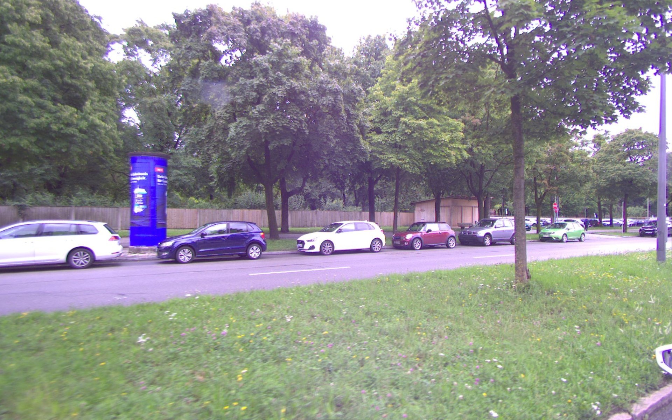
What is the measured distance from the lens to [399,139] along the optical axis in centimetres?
2123

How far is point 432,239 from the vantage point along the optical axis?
1833 centimetres

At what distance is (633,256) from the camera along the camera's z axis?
31.4 ft

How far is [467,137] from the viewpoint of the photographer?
300 inches

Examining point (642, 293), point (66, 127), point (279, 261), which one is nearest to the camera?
point (642, 293)

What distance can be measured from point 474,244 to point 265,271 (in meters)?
13.7

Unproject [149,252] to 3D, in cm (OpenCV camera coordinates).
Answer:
(-749, 152, 1368)

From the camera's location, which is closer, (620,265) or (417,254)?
(620,265)

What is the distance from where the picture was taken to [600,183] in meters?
40.9

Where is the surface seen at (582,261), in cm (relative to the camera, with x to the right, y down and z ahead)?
(665, 127, 938)

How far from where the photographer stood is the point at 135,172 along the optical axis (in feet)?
46.2

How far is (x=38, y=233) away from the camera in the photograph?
1021 centimetres

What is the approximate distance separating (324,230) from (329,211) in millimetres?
24504

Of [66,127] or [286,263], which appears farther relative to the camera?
[66,127]

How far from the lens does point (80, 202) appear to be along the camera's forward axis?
93.1 ft

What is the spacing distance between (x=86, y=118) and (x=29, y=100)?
190 centimetres

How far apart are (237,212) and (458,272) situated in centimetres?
2951

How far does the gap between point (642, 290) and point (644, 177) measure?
38936 millimetres

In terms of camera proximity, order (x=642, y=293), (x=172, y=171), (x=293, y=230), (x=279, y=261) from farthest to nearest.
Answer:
(x=172, y=171) → (x=293, y=230) → (x=279, y=261) → (x=642, y=293)

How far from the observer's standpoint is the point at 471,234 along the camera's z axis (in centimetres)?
2058

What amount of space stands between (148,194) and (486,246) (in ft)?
52.7

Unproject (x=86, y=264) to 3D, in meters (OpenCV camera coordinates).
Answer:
(-7.89, 1.55, 10.79)
